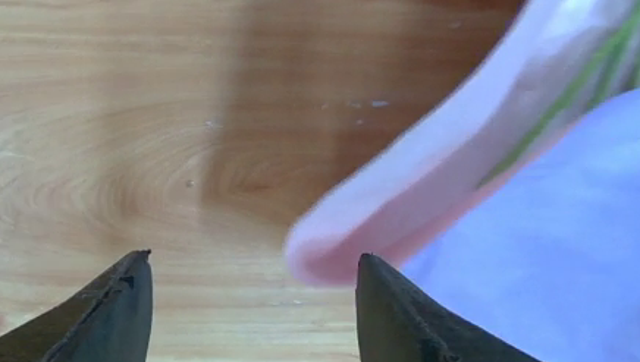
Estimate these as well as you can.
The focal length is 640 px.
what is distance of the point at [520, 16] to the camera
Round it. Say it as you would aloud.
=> Thirty-one centimetres.
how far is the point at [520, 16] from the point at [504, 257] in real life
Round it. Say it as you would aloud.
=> Twelve centimetres.
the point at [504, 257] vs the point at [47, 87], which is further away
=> The point at [504, 257].
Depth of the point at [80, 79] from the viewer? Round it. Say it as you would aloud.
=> Twenty-five centimetres.
